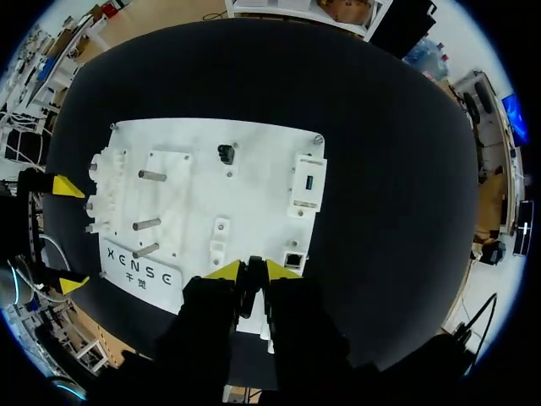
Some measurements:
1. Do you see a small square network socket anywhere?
Yes.
